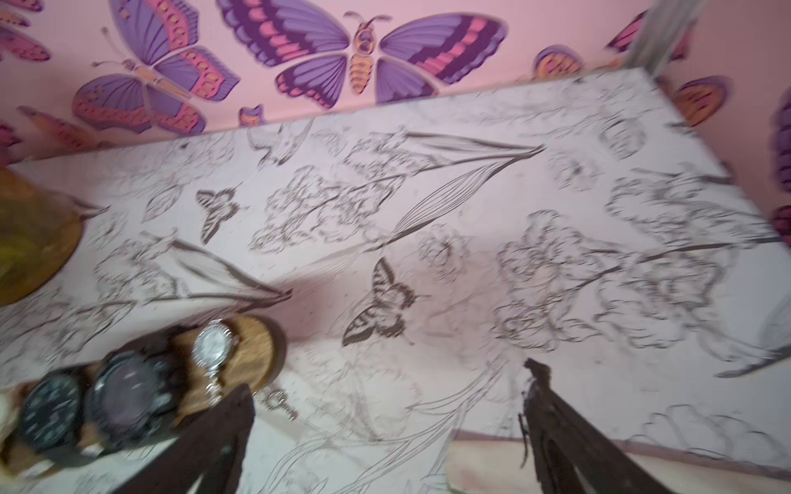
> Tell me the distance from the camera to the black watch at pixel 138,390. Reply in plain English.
Seen from the camera, the black watch at pixel 138,390 lies at a depth of 17 centimeters.
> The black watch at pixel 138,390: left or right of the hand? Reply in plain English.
In the photo, the black watch at pixel 138,390 is found to the left of the gripper.
